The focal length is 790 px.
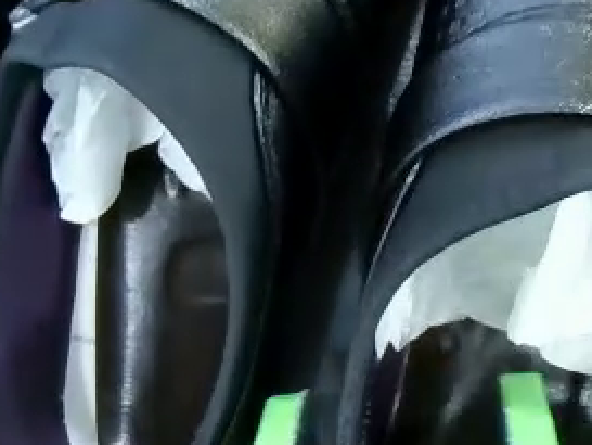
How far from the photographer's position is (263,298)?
0.140m

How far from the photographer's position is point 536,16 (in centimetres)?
12.6

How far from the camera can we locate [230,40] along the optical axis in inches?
5.30

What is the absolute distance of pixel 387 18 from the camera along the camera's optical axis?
16.8cm

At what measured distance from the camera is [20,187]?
0.167m

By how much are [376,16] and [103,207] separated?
0.243 feet

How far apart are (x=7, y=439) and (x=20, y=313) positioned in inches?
1.15

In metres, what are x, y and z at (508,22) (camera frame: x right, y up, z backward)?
(0.036, 0.034, -0.128)

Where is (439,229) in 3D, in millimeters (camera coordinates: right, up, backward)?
(20, -1, -109)

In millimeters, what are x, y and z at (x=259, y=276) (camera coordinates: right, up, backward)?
(-7, -9, -137)

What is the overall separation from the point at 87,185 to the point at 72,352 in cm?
4.1

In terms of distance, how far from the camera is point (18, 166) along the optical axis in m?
0.165

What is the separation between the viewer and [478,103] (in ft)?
0.382

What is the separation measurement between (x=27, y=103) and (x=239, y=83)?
0.053 meters

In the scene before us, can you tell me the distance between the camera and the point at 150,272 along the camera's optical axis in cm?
18.0

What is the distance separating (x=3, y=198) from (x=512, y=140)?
110mm

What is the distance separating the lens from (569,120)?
4.34 inches
